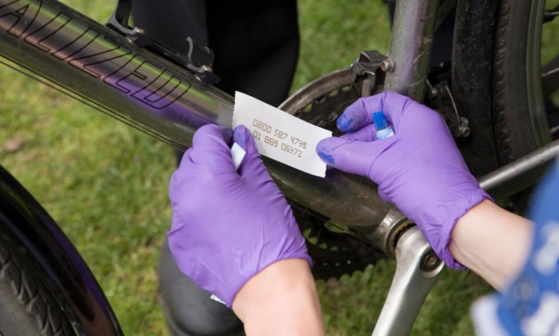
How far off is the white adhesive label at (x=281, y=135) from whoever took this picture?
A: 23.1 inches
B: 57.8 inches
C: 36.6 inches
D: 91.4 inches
C: 36.6 inches

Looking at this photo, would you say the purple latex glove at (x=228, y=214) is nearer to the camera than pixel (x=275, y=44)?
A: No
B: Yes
B: Yes

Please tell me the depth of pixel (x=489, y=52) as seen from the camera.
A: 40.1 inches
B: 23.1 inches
A: 40.1 inches

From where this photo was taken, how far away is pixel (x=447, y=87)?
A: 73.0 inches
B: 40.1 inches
B: 40.1 inches

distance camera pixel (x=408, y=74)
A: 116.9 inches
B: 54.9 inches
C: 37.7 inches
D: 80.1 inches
C: 37.7 inches

